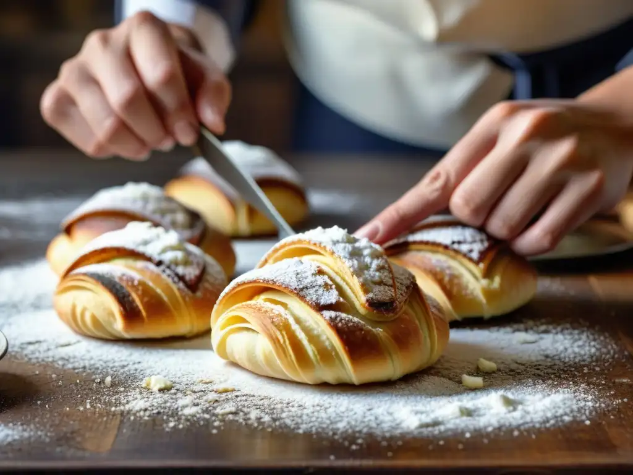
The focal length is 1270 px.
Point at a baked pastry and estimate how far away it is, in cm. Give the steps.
Position in the image: (328, 315)
Edges: (214, 309), (446, 320)
Span in pixels = sqrt((446 - 214)**2 + (320 - 309)**2) = 232 px
Actual span ~ 10.0 cm
Distance from the camera = focal length * actual span / span in pixels = 1270 * 10.0 / 232 = 54.7 cm
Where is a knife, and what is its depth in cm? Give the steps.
Position in the image: (238, 180)
Edges: (199, 136), (290, 234)
Span in pixels = sqrt((290 - 199)**2 + (234 - 136)**2) = 134 px
Actual span ~ 7.2 cm
Distance from the camera = focal length * actual span / span in pixels = 1270 * 7.2 / 134 = 68.2 cm
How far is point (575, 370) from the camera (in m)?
0.562
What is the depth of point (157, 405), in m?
0.526
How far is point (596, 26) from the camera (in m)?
0.764
